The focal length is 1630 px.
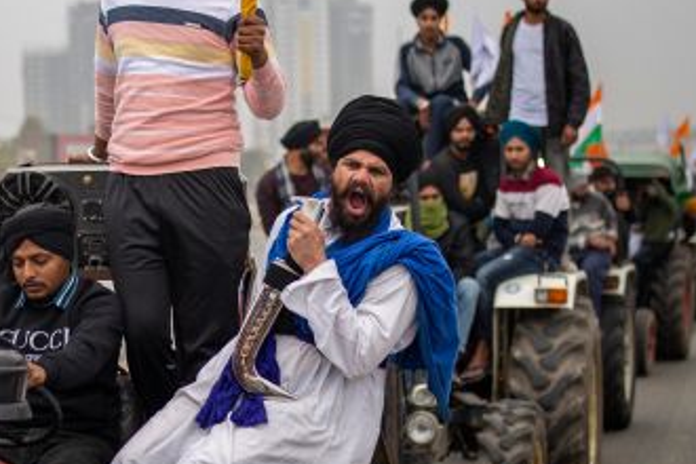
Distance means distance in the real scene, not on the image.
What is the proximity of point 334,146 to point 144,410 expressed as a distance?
44.1 inches

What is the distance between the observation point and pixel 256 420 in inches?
179

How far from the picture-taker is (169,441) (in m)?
4.64

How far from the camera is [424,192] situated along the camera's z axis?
31.3ft

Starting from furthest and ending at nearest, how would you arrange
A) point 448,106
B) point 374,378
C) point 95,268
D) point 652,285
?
point 652,285, point 448,106, point 95,268, point 374,378

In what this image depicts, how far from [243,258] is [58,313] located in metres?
0.69

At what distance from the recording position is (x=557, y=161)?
1254cm

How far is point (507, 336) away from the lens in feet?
31.0

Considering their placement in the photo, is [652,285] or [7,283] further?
[652,285]

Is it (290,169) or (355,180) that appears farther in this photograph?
(290,169)

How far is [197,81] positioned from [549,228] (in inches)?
197

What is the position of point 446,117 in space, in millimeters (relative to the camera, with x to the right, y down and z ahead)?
(637, -755, 10817)

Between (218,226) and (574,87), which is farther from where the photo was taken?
(574,87)

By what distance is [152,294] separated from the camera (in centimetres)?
528

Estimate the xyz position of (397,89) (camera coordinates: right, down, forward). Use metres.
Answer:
(0.35, -1.02, 11.82)

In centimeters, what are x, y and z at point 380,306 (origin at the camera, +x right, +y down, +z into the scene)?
(9, 22, 479)

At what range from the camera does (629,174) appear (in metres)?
19.2

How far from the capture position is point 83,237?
6.27m

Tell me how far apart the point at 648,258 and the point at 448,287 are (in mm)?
13481

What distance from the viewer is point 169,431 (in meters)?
4.68

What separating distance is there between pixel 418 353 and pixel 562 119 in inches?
289

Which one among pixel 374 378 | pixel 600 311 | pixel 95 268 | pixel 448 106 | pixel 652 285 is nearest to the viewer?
pixel 374 378

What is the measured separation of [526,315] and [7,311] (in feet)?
15.6
